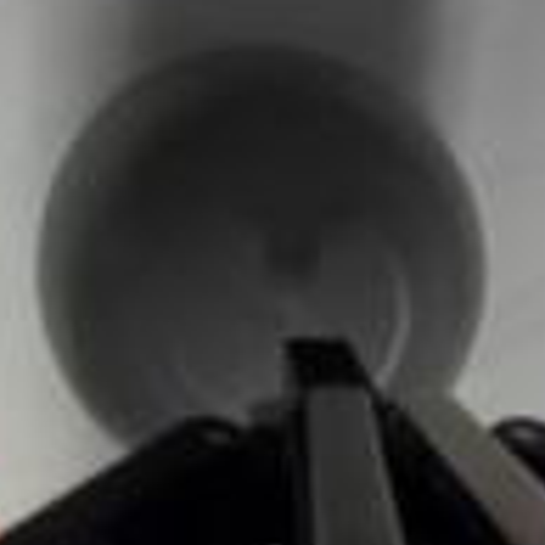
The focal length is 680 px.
Input: What distance separates the grey bowl at (x=261, y=221) from the camera? Round it.
Output: 8 in.
Input: Where along the depth axis is the point at (x=300, y=221), counting from the camera? Round it.
Output: 9 in.
Input: What's the depth to the point at (x=435, y=8)? Round it.
Output: 11 in.
Input: Pick the nearer of the point at (x=401, y=278) and the point at (x=58, y=396).
Output: The point at (x=401, y=278).
Input: How far does the camera sit from the point at (x=126, y=53)? Round it.
Output: 10 in.
